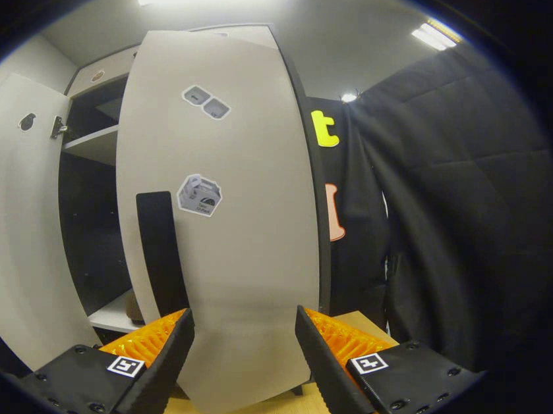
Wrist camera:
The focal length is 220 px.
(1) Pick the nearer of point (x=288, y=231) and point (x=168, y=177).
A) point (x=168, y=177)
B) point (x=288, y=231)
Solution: A
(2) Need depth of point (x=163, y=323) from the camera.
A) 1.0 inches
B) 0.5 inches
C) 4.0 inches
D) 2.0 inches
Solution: C
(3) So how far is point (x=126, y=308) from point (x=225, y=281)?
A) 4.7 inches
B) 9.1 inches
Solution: B
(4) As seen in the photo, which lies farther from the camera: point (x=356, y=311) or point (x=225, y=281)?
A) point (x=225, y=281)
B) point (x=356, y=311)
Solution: B
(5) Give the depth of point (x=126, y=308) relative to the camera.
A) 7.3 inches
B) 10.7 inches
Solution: B
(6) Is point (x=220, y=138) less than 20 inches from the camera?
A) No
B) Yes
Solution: B
